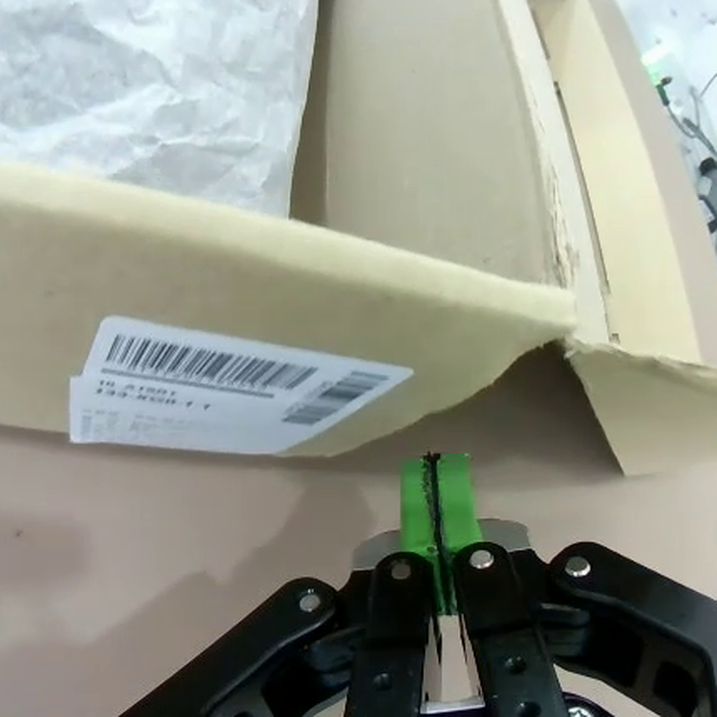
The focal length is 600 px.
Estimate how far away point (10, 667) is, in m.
0.125
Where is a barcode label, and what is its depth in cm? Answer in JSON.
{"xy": [234, 379], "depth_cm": 9.3}
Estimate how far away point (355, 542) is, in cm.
18.6
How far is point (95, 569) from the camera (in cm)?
14.5
